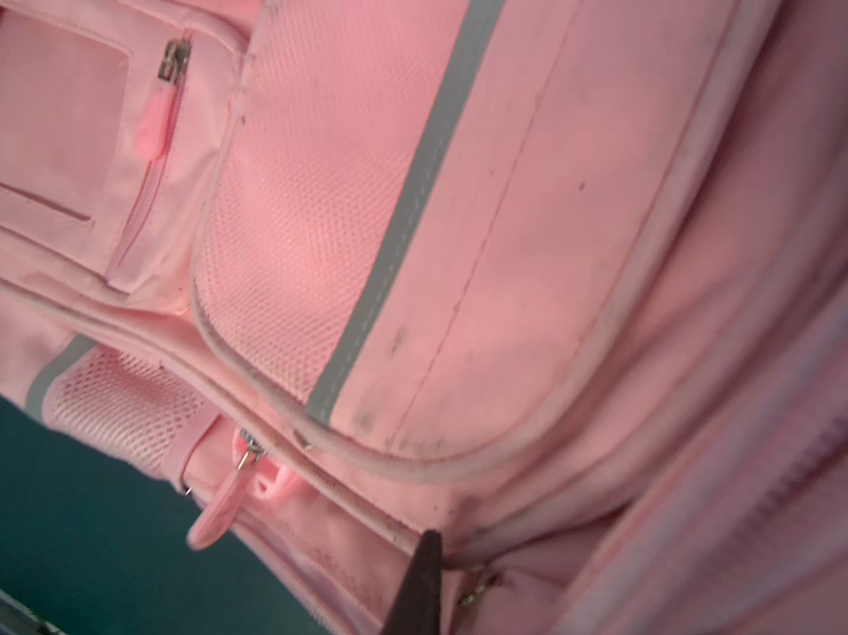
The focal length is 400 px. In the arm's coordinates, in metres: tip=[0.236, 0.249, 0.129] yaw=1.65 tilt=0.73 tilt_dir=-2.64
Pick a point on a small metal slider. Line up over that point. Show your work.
Small metal slider: at (483, 583)
Spot straight below the gripper: (468, 559)
Gap right in the picture ≈ 0.007 m
Gap up in the picture ≈ -0.002 m
Picture right, in the arm's axes = (cos(yaw), sin(yaw)) = (cos(1.65), sin(1.65)) = (-0.079, 0.997)
Picture up, in the arm's axes = (-sin(yaw), cos(yaw)) = (-0.997, -0.079)
Move = gap right × picture right + gap up × picture up = 0.007 × (-0.079, 0.997) + (-0.002) × (-0.997, -0.079) = (0.001, 0.007) m
Goal = tip + move = (0.236, 0.249) + (0.001, 0.007) = (0.237, 0.256) m
Distance to move = √(0.001² + 0.007²) = 0.007 m
Lined up before the move (within 0.02 m)? 0.007 < 0.02, so yes
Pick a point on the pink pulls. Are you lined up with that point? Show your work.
Pink pulls: at (222, 513)
Spot straight below the gripper: (468, 559)
Gap right in the picture ≈ -0.095 m
Gap up in the picture ≈ 0.002 m
Picture right, in the arm's axes = (cos(yaw), sin(yaw)) = (cos(1.65), sin(1.65)) = (-0.079, 0.997)
Picture up, in the arm's axes = (-sin(yaw), cos(yaw)) = (-0.997, -0.079)
Move = gap right × picture right + gap up × picture up = -0.095 × (-0.079, 0.997) + 0.002 × (-0.997, -0.079) = (0.006, -0.095) m
Goal = tip + move = (0.236, 0.249) + (0.006, -0.095) = (0.242, 0.154) m
Distance to move = √(0.006² + (-0.095)²) = 0.095 m
Lined up (within 0.02 m)? 0.095 ≥ 0.02, so no
